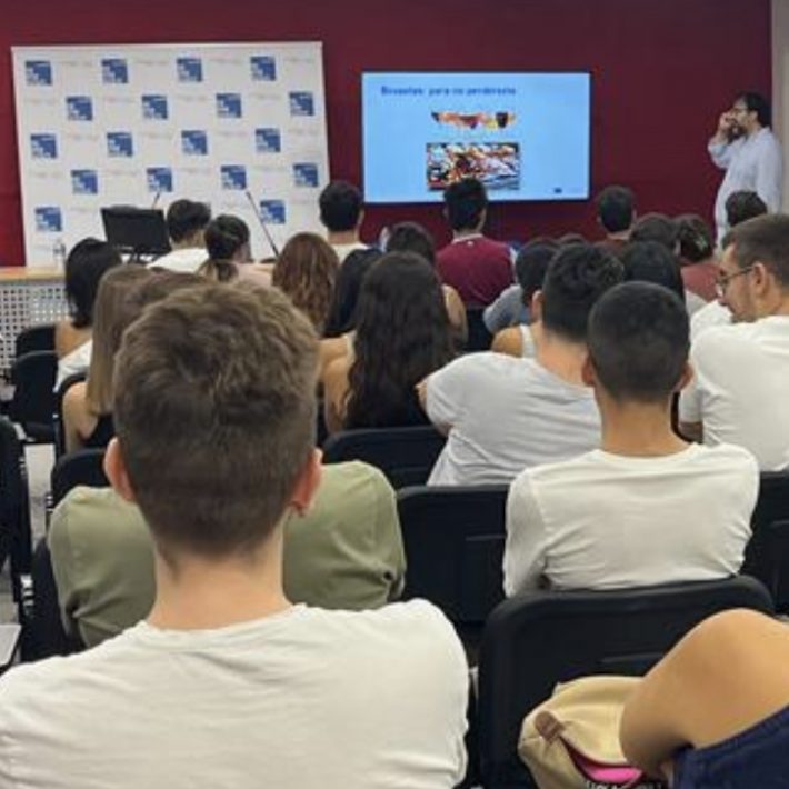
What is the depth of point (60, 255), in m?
8.863
